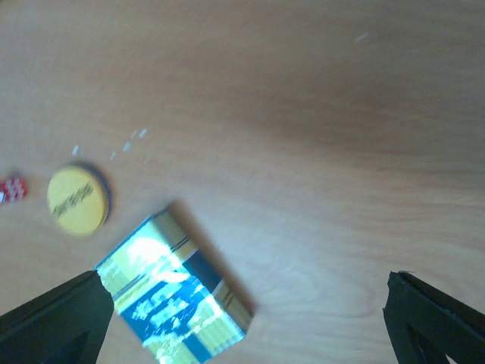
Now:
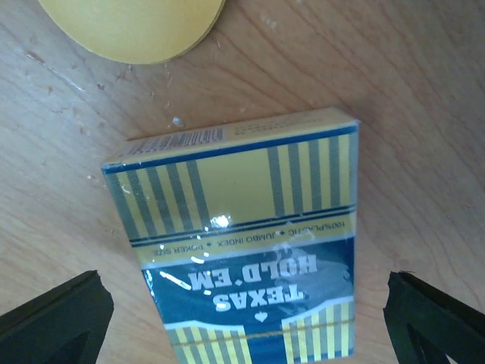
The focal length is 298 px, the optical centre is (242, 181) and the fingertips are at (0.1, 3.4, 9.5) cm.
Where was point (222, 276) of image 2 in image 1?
[148, 304]
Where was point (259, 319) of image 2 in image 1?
[177, 325]
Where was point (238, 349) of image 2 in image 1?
[182, 349]
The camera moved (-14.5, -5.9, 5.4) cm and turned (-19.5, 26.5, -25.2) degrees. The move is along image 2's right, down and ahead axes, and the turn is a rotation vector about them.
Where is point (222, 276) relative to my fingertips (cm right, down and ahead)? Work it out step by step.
Match in image 1: (148, 304)
Lens distortion: small
With the camera's turn undone = (148, 304) rotated by (19.5, -26.5, 25.2) degrees = (-67, 119)
Parallax in x = -67 - 222 = -289 px
Pixels from centre = -67 - 242 = -309 px
Depth = (focal length · move right - pixels from centre · move ahead) / parallax = (298 · (-14.5) - (-309) · 5.4) / (-289) = (-4321 - (-1668.6)) / (-289) = -2652.4 / (-289) = 9.2 cm
Right of the camera = (x - centre x) · depth / focal length = (222 - 242) · 9.2 / 298 = -0.6 cm
Down from the camera = (y - centre y) · depth / focal length = (276 - 181) · 9.2 / 298 = 2.9 cm
Offset = (right, down, depth) - fingertips = (-0.6, 2.9, 9.2) - (0.1, 3.4, 9.5) = (-0.7, -0.5, -0.3) cm
Between the fingers? yes
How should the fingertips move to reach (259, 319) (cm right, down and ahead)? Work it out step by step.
Match in image 1: (177, 325)
Lens distortion: small
With the camera's turn undone = (177, 325) rotated by (19.5, -26.5, 25.2) degrees = (-28, 157)
Parallax in x = -28 - 259 = -287 px
Pixels from centre = -28 - 242 = -270 px
Depth = (focal length · move right - pixels from centre · move ahead) / parallax = (298 · (-14.5) - (-270) · 5.4) / (-287) = (-4321 - (-1458)) / (-287) = -2863 / (-287) = 10.0 cm
Right of the camera = (x - centre x) · depth / focal length = (259 - 242) · 10.0 / 298 = 0.6 cm
Down from the camera = (y - centre y) · depth / focal length = (319 - 181) · 10.0 / 298 = 4.6 cm
Offset = (right, down, depth) - fingertips = (0.6, 4.6, 10.0) - (0.1, 3.4, 9.5) = (0.5, 1.2, 0.5) cm
Between the fingers? maybe
